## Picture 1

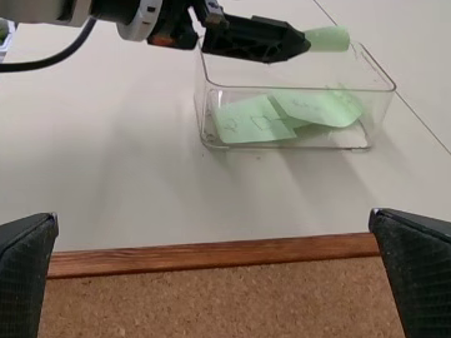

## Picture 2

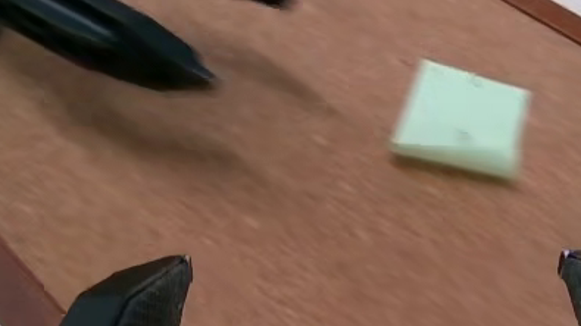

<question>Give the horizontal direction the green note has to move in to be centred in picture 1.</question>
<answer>left</answer>
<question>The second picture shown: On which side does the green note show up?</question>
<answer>right</answer>
